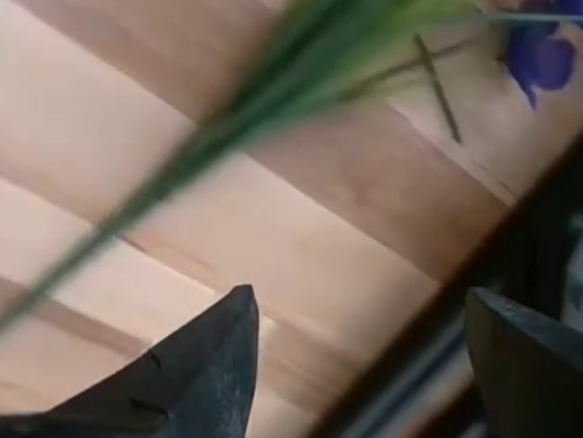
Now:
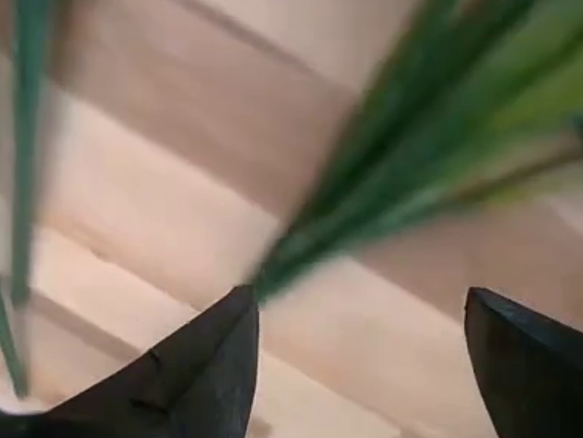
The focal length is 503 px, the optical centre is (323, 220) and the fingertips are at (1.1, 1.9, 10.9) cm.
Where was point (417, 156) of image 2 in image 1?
[320, 58]
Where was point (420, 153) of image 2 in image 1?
[322, 56]
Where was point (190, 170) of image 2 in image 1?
[100, 66]
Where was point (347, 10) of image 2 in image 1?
out of view
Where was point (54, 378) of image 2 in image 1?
out of view
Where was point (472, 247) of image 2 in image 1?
[342, 143]
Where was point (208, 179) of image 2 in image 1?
[119, 76]
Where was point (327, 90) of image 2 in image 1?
out of view
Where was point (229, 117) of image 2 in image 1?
[150, 15]
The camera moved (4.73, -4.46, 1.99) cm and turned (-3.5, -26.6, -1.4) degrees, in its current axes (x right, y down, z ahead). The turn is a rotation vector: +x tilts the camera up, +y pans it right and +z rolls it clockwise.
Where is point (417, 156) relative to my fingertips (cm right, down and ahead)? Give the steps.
In image 1: (320, 58)
Lens distortion: small
With the camera's turn undone = (320, 58) rotated by (3.5, 26.6, 1.4) degrees = (580, 4)
Disparity in x = 580 - 417 = 163 px
Pixels from centre = 580 - 323 = 257 px
Depth = (focal length × move right - pixels from centre × move ahead) / disparity = (503 × 4.73 - 257 × 1.99) / 163 = (2379.19 - 511.43) / 163 = 1867.76 / 163 = 11.5 cm
Right of the camera = (x - centre x) × depth / focal length = (417 - 323) × 11.5 / 503 = 2.1 cm
Down from the camera = (y - centre y) × depth / focal length = (156 - 220) × 11.5 / 503 = -1.5 cm
From the fingertips = (right, down, depth) - fingertips = (2.1, -1.5, 11.5) - (1.1, 1.9, 10.9) = (1.0, -3.4, 0.6) cm
If I closed now, would that point be between the fingertips? no
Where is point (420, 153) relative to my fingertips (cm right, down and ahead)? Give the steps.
In image 1: (322, 56)
Lens distortion: small
With the camera's turn undone = (322, 56) rotated by (3.5, 26.6, 1.4) degrees = (582, 2)
Disparity in x = 582 - 420 = 162 px
Pixels from centre = 582 - 323 = 259 px
Depth = (focal length × move right - pixels from centre × move ahead) / disparity = (503 × 4.73 - 259 × 1.99) / 162 = (2379.19 - 515.41) / 162 = 1863.78 / 162 = 11.5 cm
Right of the camera = (x - centre x) × depth / focal length = (420 - 323) × 11.5 / 503 = 2.2 cm
Down from the camera = (y - centre y) × depth / focal length = (153 - 220) × 11.5 / 503 = -1.5 cm
From the fingertips = (right, down, depth) - fingertips = (2.2, -1.5, 11.5) - (1.1, 1.9, 10.9) = (1.1, -3.4, 0.6) cm
If I closed now, would that point be between the fingertips? no
